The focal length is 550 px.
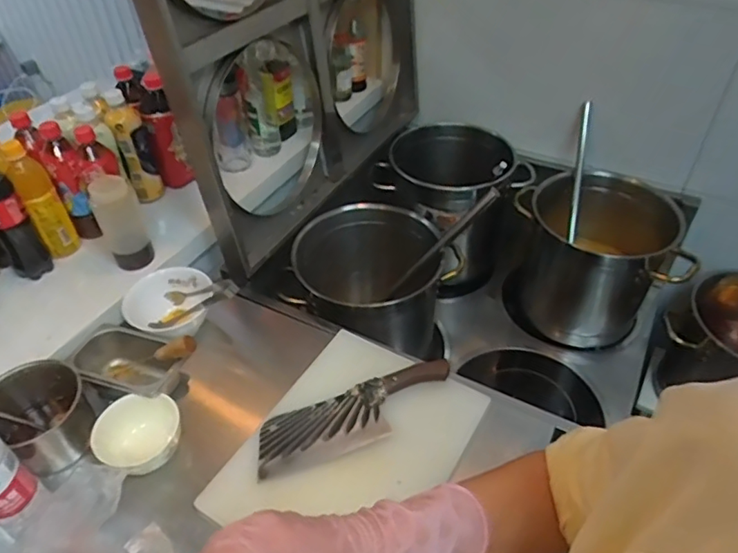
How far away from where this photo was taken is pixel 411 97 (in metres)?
1.552

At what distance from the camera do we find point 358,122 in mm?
1541

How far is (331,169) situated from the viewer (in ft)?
4.233

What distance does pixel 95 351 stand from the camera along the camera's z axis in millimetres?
885

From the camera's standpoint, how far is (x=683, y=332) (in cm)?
129.0

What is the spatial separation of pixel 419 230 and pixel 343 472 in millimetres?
606

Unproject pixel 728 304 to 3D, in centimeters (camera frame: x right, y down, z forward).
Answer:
(97.0, 7.5, 149.4)

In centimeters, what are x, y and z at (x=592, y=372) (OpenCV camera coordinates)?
(53.6, 23.1, 132.9)

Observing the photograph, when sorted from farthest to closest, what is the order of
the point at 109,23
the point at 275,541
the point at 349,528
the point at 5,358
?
the point at 109,23, the point at 5,358, the point at 349,528, the point at 275,541

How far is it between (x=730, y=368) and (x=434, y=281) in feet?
2.535

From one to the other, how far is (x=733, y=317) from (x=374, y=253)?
0.992m

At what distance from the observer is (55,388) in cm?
81.2

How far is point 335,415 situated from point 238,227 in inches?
15.83

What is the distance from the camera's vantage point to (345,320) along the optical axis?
3.358 feet

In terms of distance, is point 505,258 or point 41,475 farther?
point 505,258

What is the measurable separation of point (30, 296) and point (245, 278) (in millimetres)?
363

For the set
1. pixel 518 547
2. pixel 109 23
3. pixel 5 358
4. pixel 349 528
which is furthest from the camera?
pixel 109 23

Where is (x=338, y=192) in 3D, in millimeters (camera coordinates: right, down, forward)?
(-72, -198, 1305)

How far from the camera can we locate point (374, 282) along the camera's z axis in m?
1.296

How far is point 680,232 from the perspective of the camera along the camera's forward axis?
131.2 centimetres

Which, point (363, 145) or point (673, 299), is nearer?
point (363, 145)

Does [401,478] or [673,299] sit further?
[673,299]

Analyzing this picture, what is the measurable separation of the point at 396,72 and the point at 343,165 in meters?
0.373
